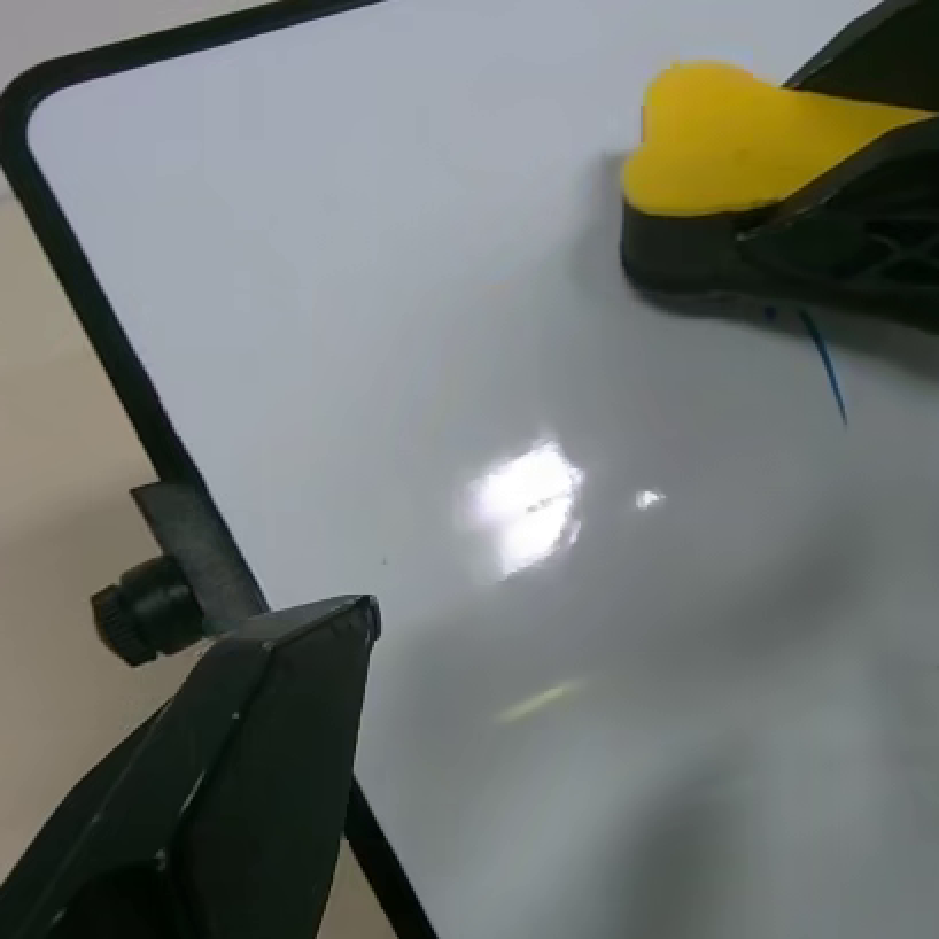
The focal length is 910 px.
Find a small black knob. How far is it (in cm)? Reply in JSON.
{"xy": [150, 614], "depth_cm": 12.7}
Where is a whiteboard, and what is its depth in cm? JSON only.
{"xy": [680, 754], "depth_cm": 14.4}
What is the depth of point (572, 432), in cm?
15.3
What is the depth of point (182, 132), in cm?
14.6
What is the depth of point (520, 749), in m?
0.139
